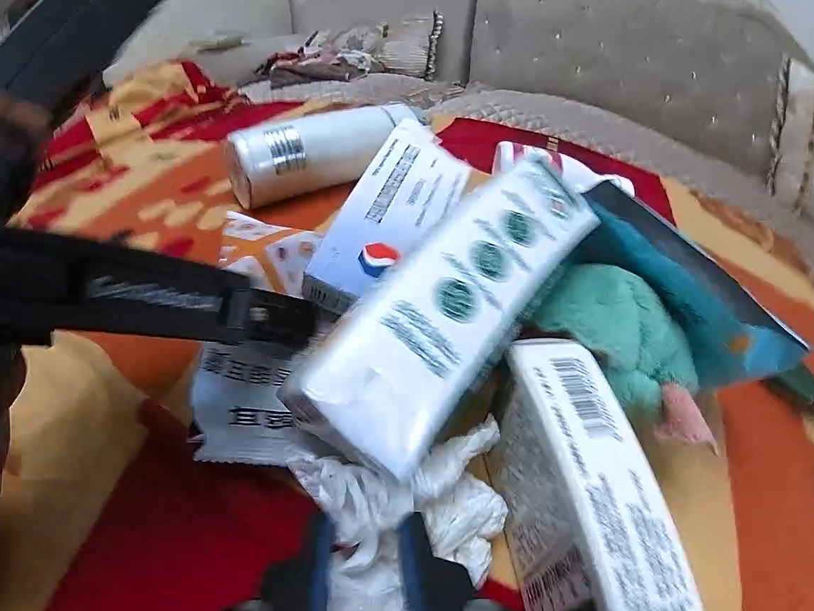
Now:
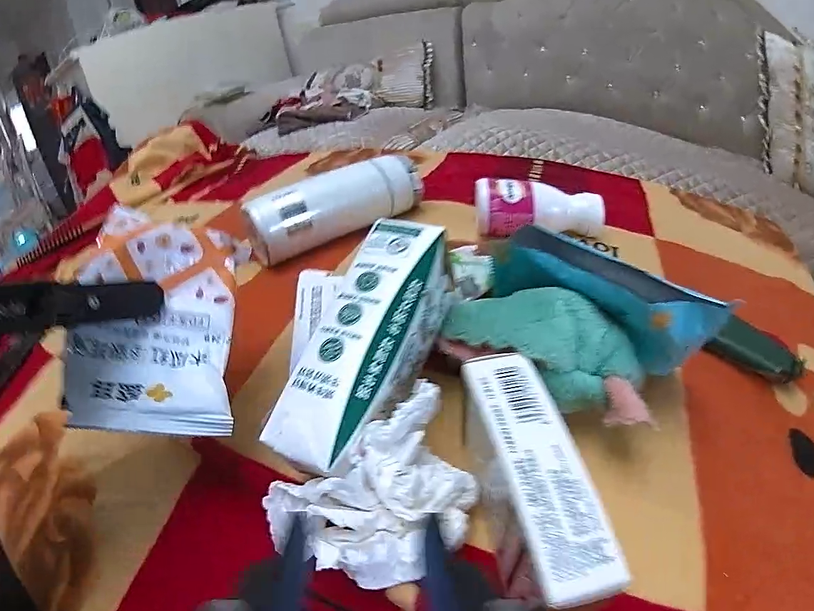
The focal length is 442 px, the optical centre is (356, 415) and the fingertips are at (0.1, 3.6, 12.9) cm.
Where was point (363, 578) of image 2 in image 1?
out of view
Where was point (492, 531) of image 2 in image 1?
[520, 565]
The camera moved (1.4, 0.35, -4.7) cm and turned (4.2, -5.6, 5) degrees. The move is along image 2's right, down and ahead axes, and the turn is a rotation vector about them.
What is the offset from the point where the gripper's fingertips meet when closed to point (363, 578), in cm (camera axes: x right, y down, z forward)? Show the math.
Match in image 1: out of view, so can't triangulate
Estimated depth ≈ 15.1 cm
Right of the camera ≈ 0.3 cm
Down from the camera ≈ 5.8 cm
Offset = (right, down, depth) − fingertips = (0.3, 5.8, 15.1) − (0.1, 3.6, 12.9) = (0.2, 2.2, 2.2) cm
Between the fingers? no
